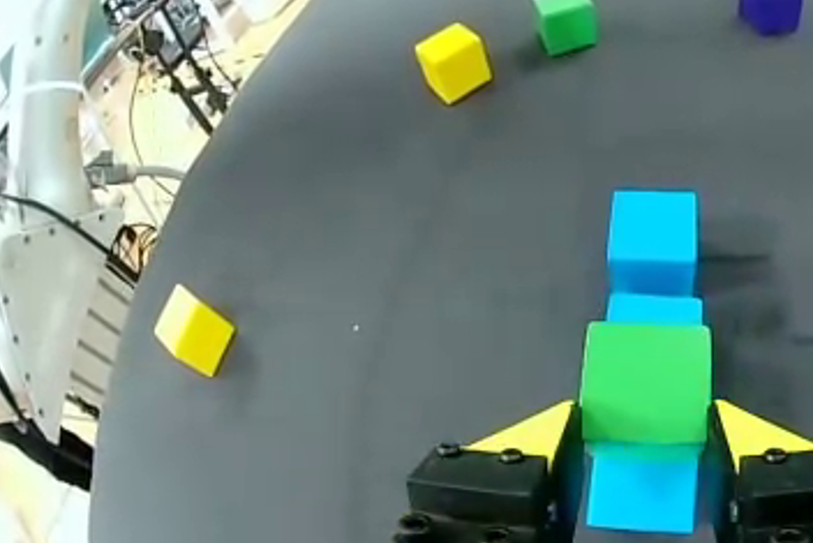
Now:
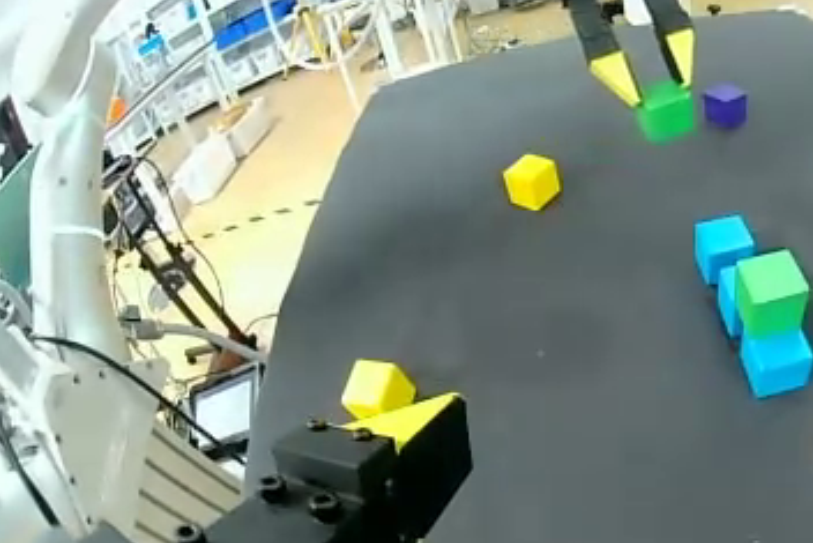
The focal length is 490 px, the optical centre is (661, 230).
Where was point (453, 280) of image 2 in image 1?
[320, 187]
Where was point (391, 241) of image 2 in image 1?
[294, 117]
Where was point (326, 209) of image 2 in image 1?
[262, 68]
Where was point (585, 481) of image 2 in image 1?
[347, 529]
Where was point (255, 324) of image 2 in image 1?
hidden
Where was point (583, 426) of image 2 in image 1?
[365, 456]
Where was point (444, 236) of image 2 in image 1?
[340, 121]
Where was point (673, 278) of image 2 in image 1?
[568, 262]
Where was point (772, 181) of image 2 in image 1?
[796, 133]
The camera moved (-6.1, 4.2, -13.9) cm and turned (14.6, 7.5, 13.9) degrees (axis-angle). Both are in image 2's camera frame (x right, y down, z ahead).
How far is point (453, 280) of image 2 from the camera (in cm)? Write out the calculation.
Same point in image 1: (320, 187)
Lens distortion: too large to triangulate
Depth ≈ 32.8 cm
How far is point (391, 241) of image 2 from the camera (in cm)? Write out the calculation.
Same point in image 1: (294, 117)
Lens distortion: too large to triangulate
Depth ≈ 36.5 cm
